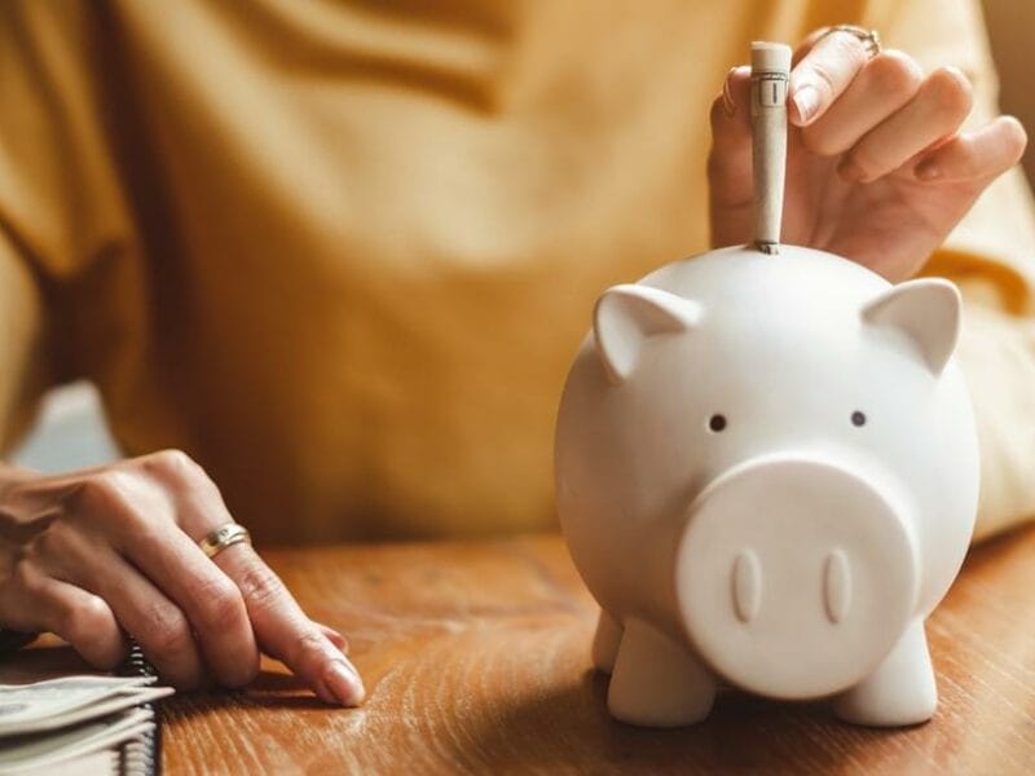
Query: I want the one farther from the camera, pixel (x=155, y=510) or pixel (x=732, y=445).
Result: Pixel (x=155, y=510), it's more distant.
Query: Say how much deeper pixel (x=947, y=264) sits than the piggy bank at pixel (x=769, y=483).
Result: It's 16.1 in farther away.
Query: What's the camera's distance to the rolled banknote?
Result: 27.8 in from the camera.
